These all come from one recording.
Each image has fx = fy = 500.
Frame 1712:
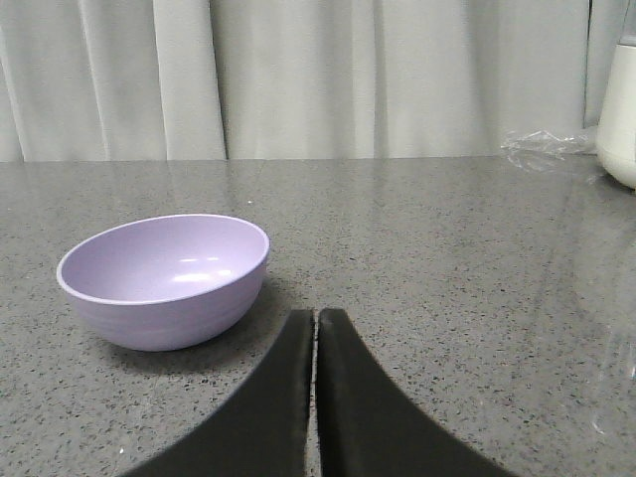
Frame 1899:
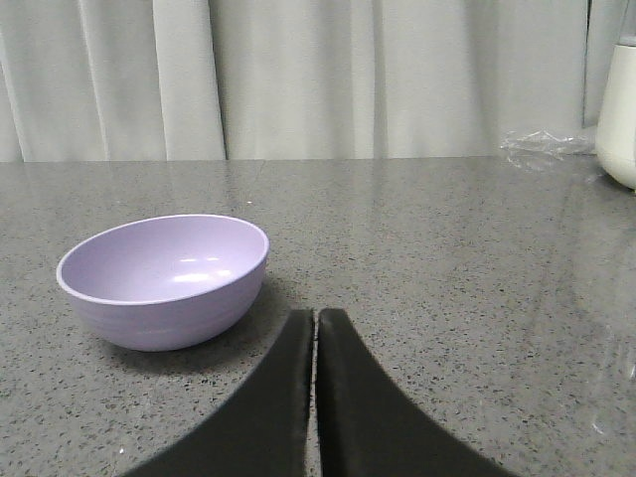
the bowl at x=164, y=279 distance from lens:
0.37 m.
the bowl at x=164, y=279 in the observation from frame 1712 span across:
0.11 m.
